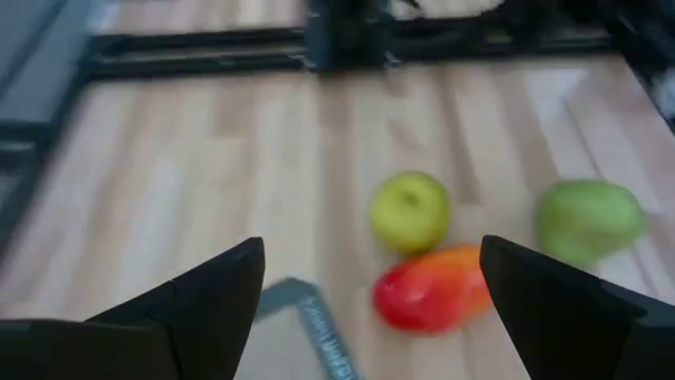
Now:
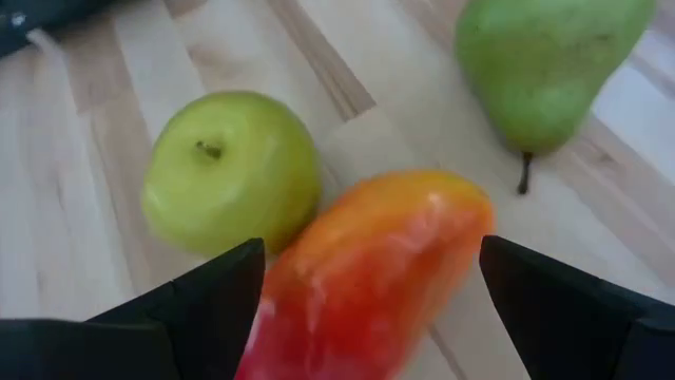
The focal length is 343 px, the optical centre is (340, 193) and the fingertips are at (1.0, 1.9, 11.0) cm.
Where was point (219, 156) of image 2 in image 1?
[414, 204]
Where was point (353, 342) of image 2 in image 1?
[439, 310]
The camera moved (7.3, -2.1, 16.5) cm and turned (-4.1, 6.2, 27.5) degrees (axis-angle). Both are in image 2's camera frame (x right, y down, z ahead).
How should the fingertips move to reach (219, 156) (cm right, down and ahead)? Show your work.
In image 1: (414, 204)
Lens distortion: small
Corrected for the turn = (414, 204) rotated by (4.1, -6.2, -27.5) degrees = (368, 154)
Parallax in x = 368 - 219 = 149 px
Pixels from centre = 368 - 340 = 28 px
Depth = (focal length · move right - pixels from centre · move ahead) / parallax = (343 · 7.3 - 28 · 16.5) / 149 = (2503.9 - 462) / 149 = 2041.9 / 149 = 13.7 cm
Right of the camera = (x - centre x) · depth / focal length = (219 - 340) · 13.7 / 343 = -4.8 cm
Down from the camera = (y - centre y) · depth / focal length = (156 - 193) · 13.7 / 343 = -1.5 cm
Offset = (right, down, depth) - fingertips = (-4.8, -1.5, 13.7) - (1.0, 1.9, 11.0) = (-5.8, -3.4, 2.7) cm
Between the fingers? no
